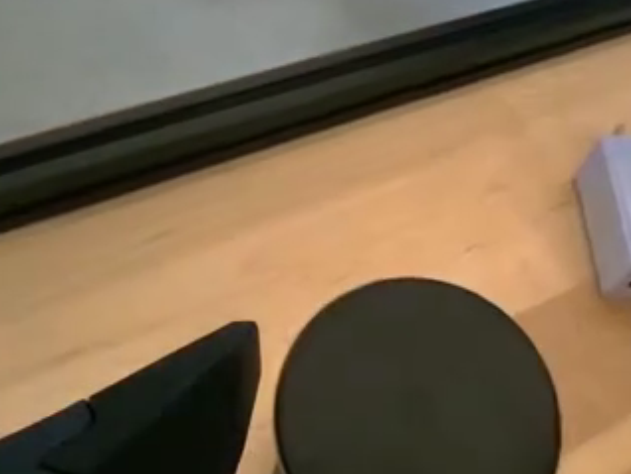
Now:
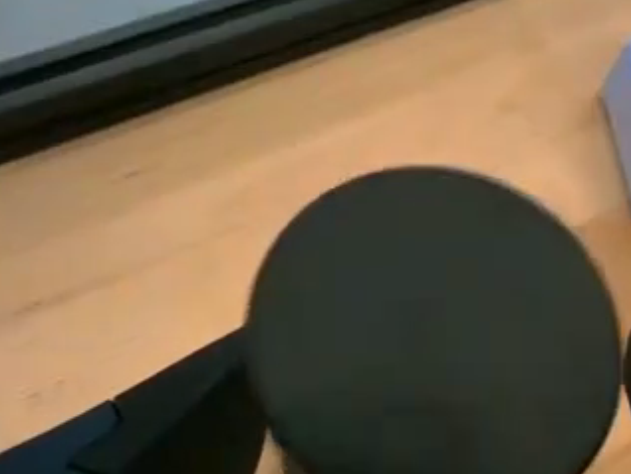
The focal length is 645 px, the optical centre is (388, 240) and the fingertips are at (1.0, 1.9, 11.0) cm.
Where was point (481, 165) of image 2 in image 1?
[469, 241]
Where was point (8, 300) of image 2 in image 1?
[51, 348]
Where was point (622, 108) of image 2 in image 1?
[592, 197]
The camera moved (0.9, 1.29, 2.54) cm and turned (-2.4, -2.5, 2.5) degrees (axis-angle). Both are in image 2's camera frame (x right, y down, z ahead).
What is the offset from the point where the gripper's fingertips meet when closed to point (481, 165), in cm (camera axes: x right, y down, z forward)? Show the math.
Same point in image 1: (469, 241)
Lens distortion: small
Corrected for the turn = (469, 241) rotated by (2.4, 2.5, -2.5) degrees = (497, 210)
Disparity in y = 210 - 165 = 45 px
Pixels from centre = 210 - 240 = -30 px
Depth = (focal length · move down - pixels from centre · move ahead) / disparity = (645 · 1.29 - (-30) · 2.54) / 45 = (832.05 - (-76.2)) / 45 = 908.25 / 45 = 20.2 cm
Right of the camera = (x - centre x) · depth / focal length = (481 - 388) · 20.2 / 645 = 2.9 cm
Down from the camera = (y - centre y) · depth / focal length = (165 - 240) · 20.2 / 645 = -2.3 cm
Offset = (right, down, depth) - fingertips = (2.9, -2.3, 20.2) - (1.0, 1.9, 11.0) = (1.9, -4.2, 9.2) cm
Between the fingers? no
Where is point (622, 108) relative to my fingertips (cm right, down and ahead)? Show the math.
Same point in image 1: (592, 197)
Lens distortion: small
Corrected for the turn = (592, 197) rotated by (2.4, 2.5, -2.5) degrees = (622, 159)
Disparity in y = 159 - 108 = 51 px
Pixels from centre = 159 - 240 = -81 px
Depth = (focal length · move down - pixels from centre · move ahead) / disparity = (645 · 1.29 - (-81) · 2.54) / 51 = (832.05 - (-205.74)) / 51 = 1037.79 / 51 = 20.3 cm
Right of the camera = (x - centre x) · depth / focal length = (622 - 388) · 20.3 / 645 = 7.4 cm
Down from the camera = (y - centre y) · depth / focal length = (108 - 240) · 20.3 / 645 = -4.2 cm
Offset = (right, down, depth) - fingertips = (7.4, -4.2, 20.3) - (1.0, 1.9, 11.0) = (6.4, -6.1, 9.3) cm
Between the fingers? no
